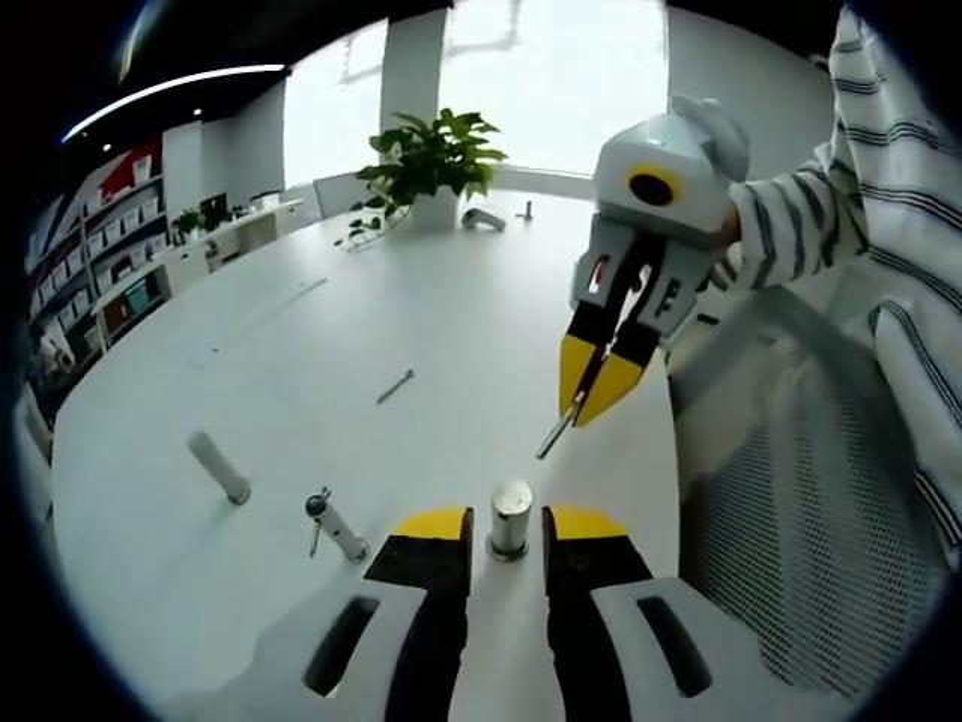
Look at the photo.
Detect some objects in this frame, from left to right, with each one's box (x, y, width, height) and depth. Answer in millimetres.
- metal cylinder with pin: [305, 487, 65, 77], 124 mm
- white cylinder: [317, 502, 51, 62], 149 mm
- green potted plant: [335, 108, 172, 139], 695 mm
- silver metal cylinder: [487, 480, 47, 81], 137 mm

